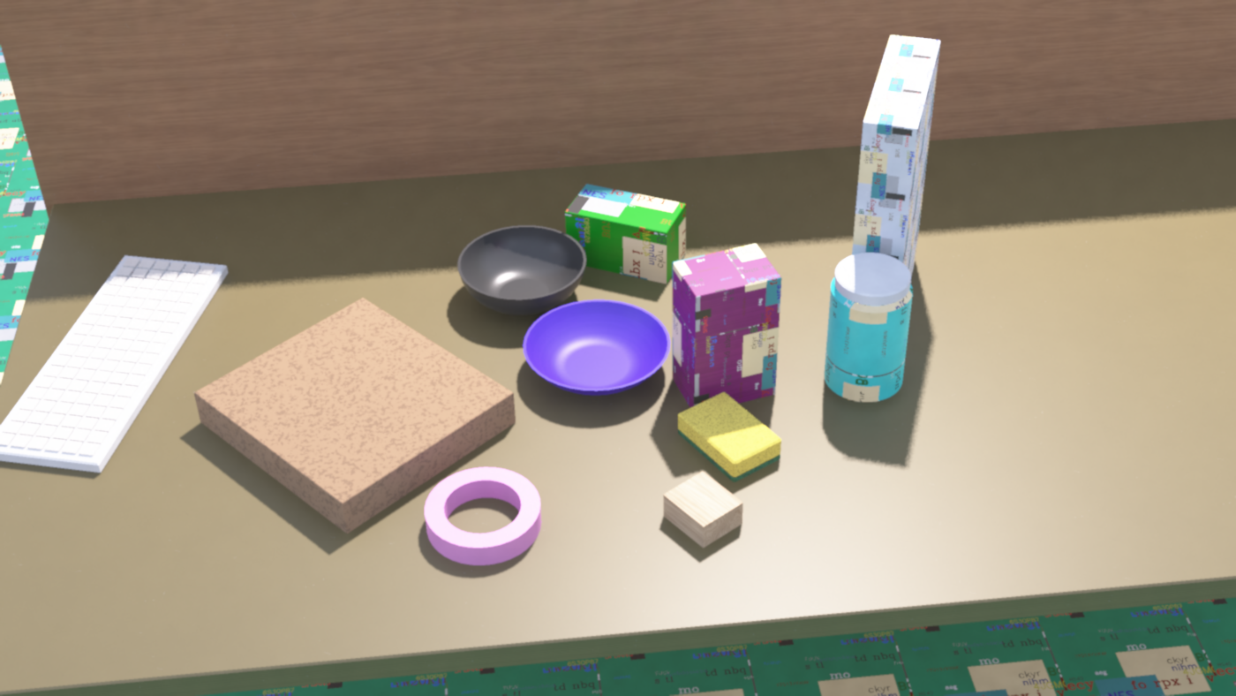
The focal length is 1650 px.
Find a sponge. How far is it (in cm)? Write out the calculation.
Pixel: (729, 436)
Edges: (695, 406), (764, 467)
Size in pixels = sqrt((764 - 695)^2 + (467 - 406)^2) = 92 px
Physical size ≈ 10.0 cm
Distance from the camera = focal length * physical size / size in pixels = 1650 * 10.0 / 92 = 179.3 cm
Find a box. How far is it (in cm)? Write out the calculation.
Pixel: (628, 232)
Edges: (565, 221), (684, 245)
Size in pixels = sqrt((684 - 565)^2 + (245 - 221)^2) = 121 px
Physical size ≈ 14.4 cm
Distance from the camera = focal length * physical size / size in pixels = 1650 * 14.4 / 121 = 196.4 cm
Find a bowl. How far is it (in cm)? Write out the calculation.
Pixel: (597, 346)
Edges: (523, 347), (669, 347)
Size in pixels = 669 - 523 = 146 px
Physical size ≈ 16.0 cm
Distance from the camera = focal length * physical size / size in pixels = 1650 * 16.0 / 146 = 180.8 cm
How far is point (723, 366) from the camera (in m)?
1.729
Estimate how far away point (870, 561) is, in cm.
158.2
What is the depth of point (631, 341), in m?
1.843
